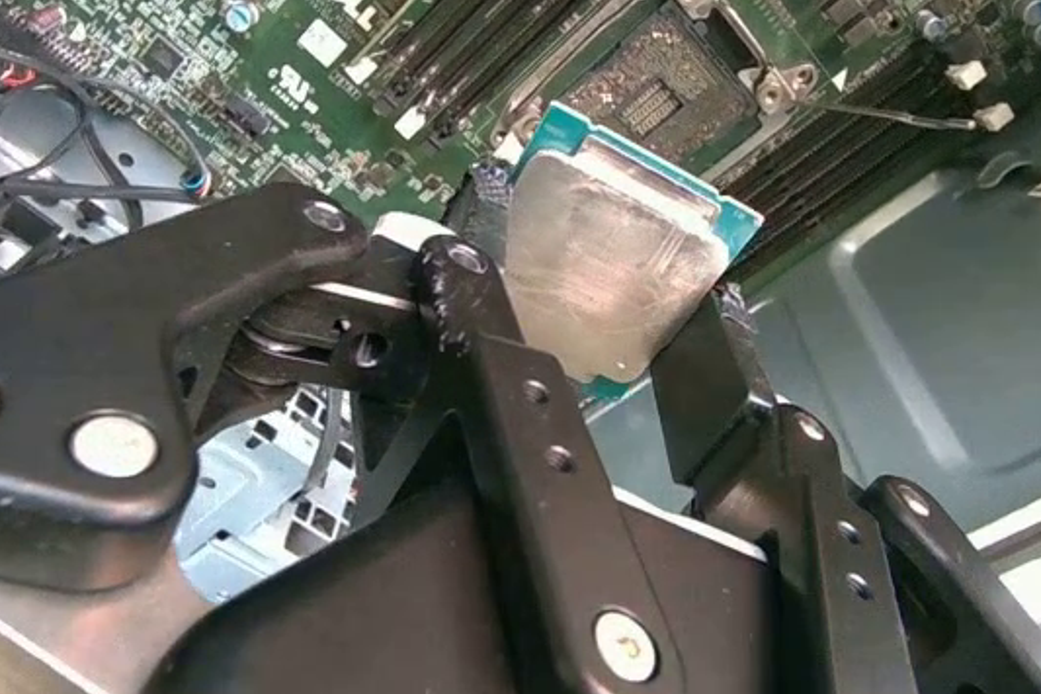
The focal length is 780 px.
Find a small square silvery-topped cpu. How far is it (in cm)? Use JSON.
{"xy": [610, 253], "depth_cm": 14.3}
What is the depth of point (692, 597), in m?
0.080
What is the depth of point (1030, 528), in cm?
18.2
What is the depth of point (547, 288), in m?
0.148
